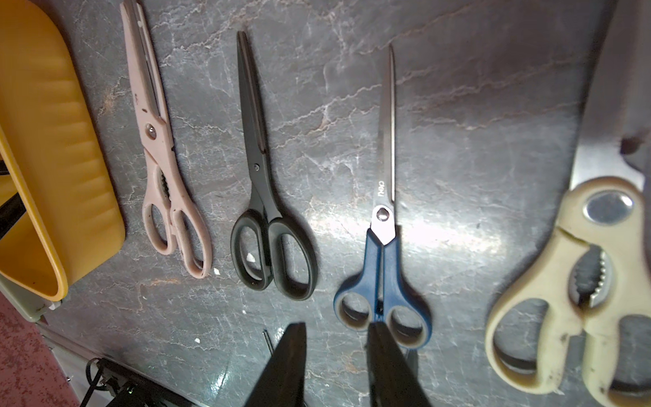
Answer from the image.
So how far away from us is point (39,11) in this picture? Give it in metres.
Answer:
About 0.21 m from the camera.
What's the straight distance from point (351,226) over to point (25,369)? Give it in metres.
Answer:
roughly 0.76 m
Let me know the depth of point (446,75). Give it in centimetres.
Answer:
About 13 cm from the camera.
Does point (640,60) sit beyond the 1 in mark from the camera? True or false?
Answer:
true
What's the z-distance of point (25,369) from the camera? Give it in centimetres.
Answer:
Depth: 57 cm.
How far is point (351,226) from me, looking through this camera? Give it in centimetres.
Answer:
It's about 18 cm away.
